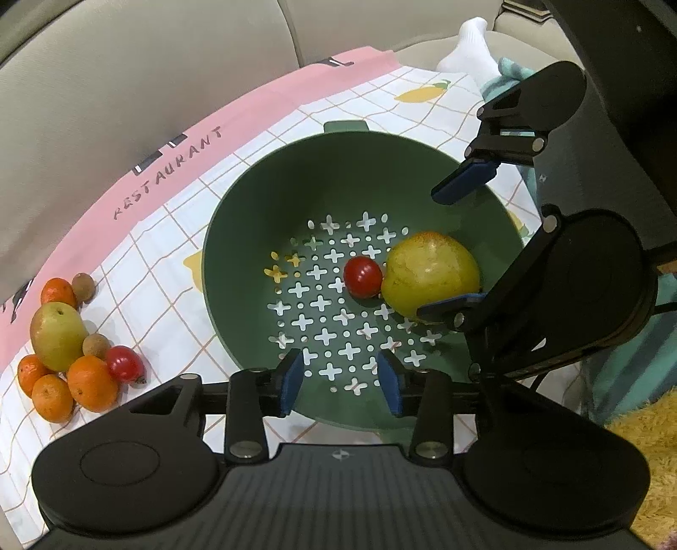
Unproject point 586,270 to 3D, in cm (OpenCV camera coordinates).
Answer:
(8.1, -0.3, 8.0)

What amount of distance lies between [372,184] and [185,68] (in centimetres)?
32.2

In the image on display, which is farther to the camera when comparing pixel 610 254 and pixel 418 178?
pixel 418 178

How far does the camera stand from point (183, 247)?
266 mm

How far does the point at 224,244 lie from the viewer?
7.28 inches

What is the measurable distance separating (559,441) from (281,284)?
0.22m

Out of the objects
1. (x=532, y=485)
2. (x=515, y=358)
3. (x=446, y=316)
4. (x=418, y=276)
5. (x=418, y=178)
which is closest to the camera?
(x=532, y=485)

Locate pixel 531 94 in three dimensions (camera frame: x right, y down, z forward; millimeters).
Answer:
(95, -92, 115)

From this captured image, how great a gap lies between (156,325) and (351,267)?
170 millimetres

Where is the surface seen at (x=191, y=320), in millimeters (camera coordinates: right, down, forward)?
(-119, 32, 232)

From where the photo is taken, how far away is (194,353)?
22.2 cm

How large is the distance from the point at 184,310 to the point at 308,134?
23.2 centimetres

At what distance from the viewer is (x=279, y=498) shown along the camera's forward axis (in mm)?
46

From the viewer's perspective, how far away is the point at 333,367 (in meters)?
0.22

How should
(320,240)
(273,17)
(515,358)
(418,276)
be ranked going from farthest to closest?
(273,17) > (320,240) > (418,276) > (515,358)

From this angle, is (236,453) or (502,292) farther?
(502,292)

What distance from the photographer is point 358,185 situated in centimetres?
24.8

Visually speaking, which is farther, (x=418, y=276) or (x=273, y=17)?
(x=273, y=17)

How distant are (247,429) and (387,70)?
511mm

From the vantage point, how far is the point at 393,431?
0.446ft

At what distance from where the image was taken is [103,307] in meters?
0.24

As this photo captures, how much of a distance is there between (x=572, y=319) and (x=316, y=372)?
173 mm

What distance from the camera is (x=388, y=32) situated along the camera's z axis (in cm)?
47.7
